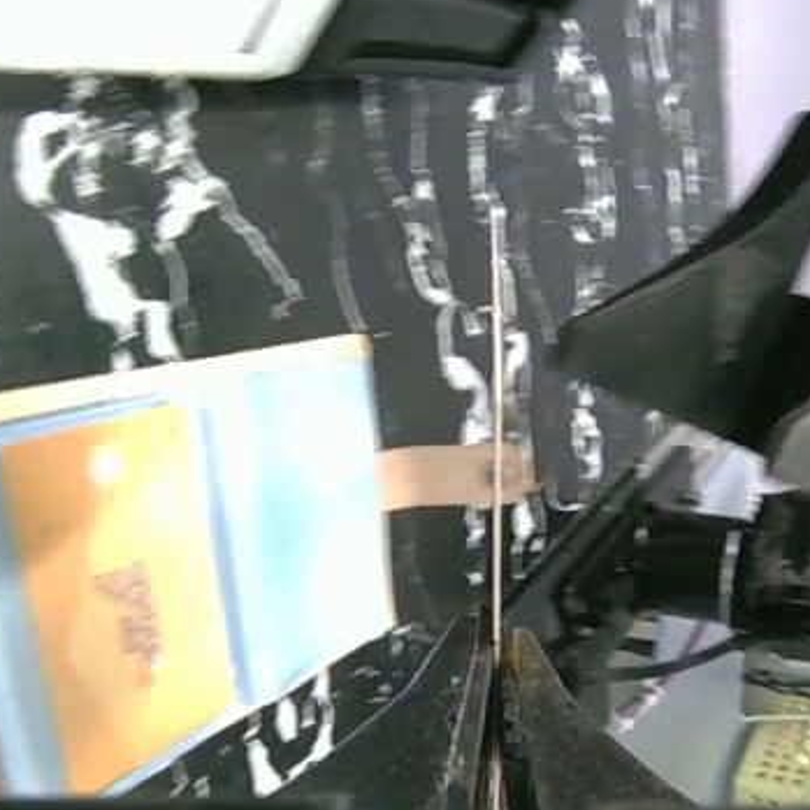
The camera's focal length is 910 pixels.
Can you estimate how long the orange credit card is?
Answer: 3.3 in
how far away is the orange credit card from the camera in this shot
Answer: 8.3 in
